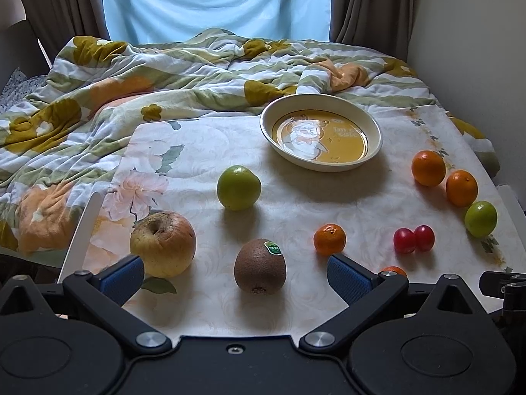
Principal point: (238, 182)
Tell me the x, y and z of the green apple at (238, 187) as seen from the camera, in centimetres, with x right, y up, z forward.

(0.3, 0.5, 33.4)

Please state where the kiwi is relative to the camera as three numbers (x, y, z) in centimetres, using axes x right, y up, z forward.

(2.3, -7.3, 26.4)

